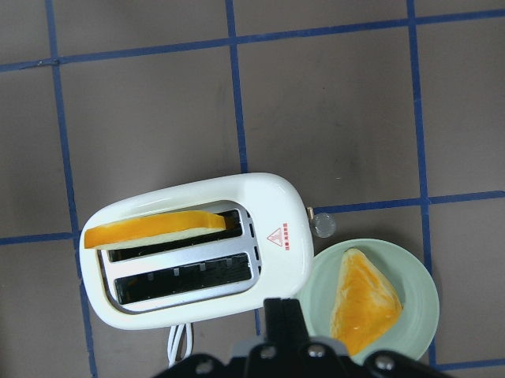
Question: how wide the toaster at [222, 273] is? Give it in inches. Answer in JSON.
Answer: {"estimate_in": 5.2}

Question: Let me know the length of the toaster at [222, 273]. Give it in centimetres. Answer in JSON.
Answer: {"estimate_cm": 22.1}

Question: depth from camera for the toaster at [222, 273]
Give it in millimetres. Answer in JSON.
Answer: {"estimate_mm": 376}

